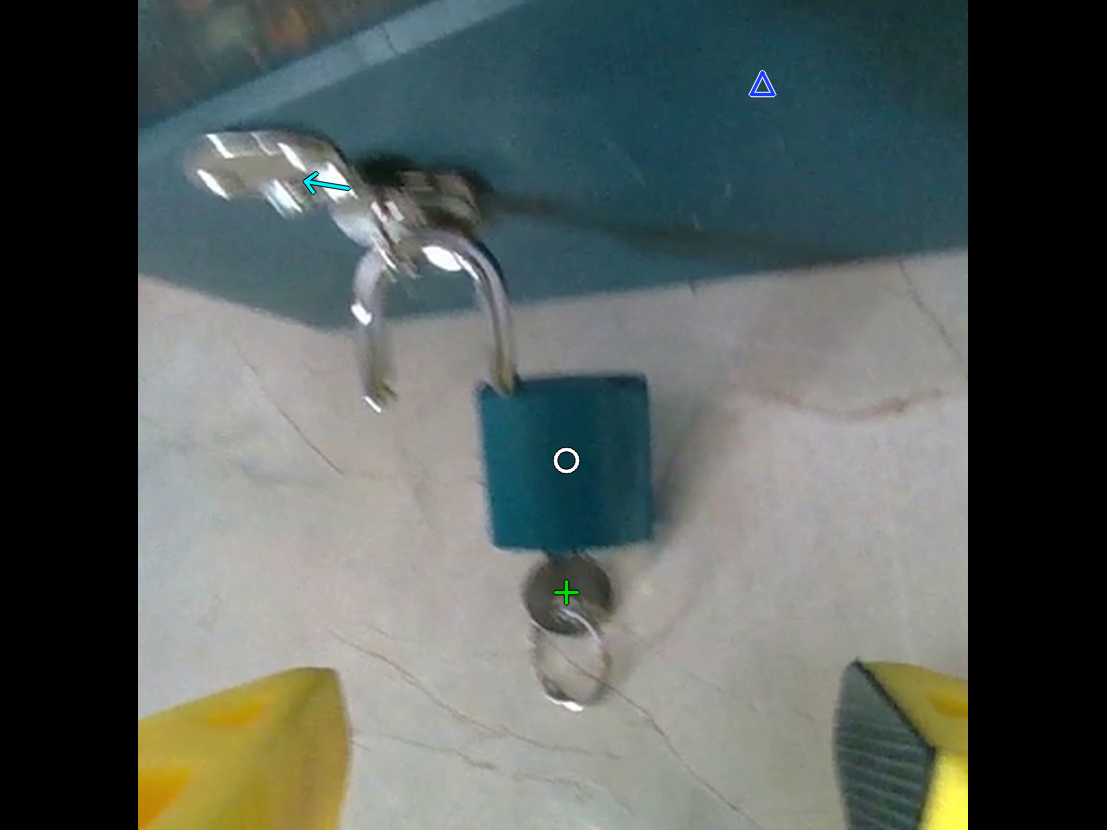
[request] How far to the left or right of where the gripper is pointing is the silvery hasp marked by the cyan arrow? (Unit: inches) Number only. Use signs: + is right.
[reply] -1.3
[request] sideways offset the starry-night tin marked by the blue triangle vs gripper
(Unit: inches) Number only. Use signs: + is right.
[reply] 0.6
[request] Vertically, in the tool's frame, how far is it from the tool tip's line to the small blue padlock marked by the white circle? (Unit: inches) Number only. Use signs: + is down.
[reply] -0.5
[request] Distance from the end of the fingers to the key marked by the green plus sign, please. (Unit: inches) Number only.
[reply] 1.5
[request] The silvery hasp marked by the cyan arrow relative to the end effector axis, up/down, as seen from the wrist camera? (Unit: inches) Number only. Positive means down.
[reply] -2.0
